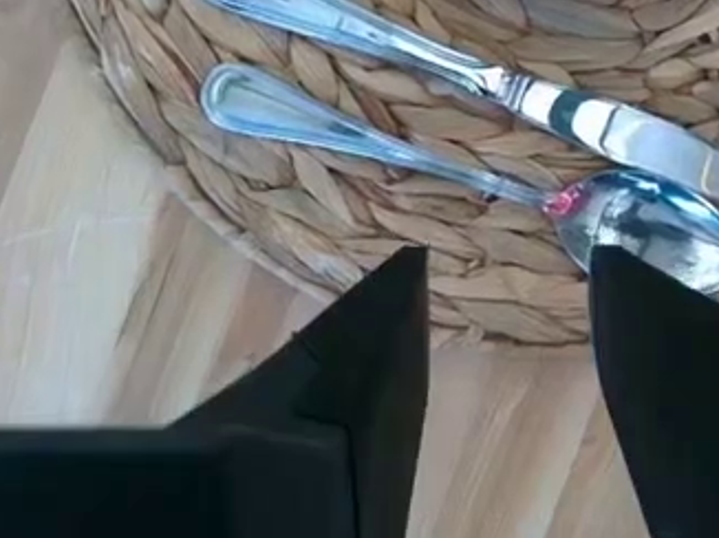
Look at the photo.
If the gripper slid straight sideways into the spoon @ (625,208), which side of the spoon @ (625,208), as the camera sees it, would take the hit, left or right?
left
Which side of the spoon @ (625,208) is its near side to the gripper, right or left, as the camera sees it?
left
